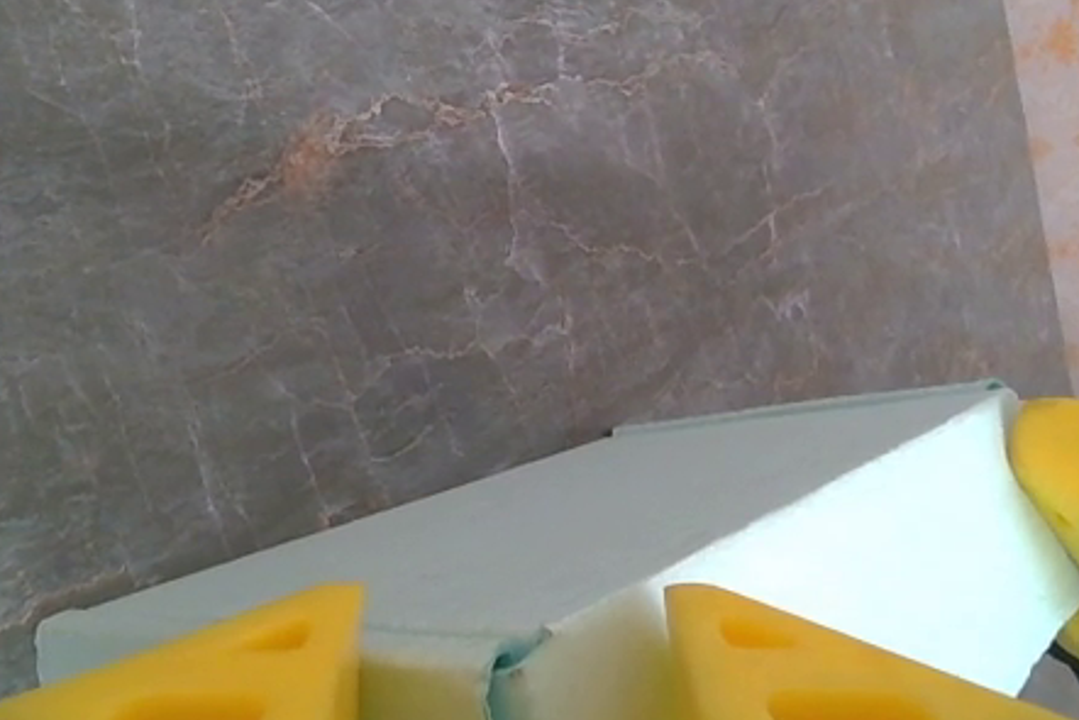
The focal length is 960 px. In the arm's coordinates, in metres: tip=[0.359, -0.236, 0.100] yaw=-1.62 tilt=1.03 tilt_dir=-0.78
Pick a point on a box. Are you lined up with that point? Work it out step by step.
Box: pixel (706, 523)
Spot straight below the gripper: (510, 635)
Error right in the picture ~ 0.038 m
Error up in the picture ~ 0.010 m
Picture right, in the arm's axes = (cos(yaw), sin(yaw)) = (cos(-1.62), sin(-1.62)) = (-0.049, -0.999)
Picture up, in the arm's axes = (-sin(yaw), cos(yaw)) = (0.999, -0.049)
Move = error right * picture right + error up * picture up = 0.038 * (-0.049, -0.999) + 0.010 * (0.999, -0.049) = (0.008, -0.038) m
New position = tip + move = (0.359, -0.236) + (0.008, -0.038) = (0.367, -0.274) m
Length of the move = sqrt(0.008**2 + (-0.038)**2) = 0.039 m
Lined up (within 0.02 m)? 0.039 >= 0.02, so no
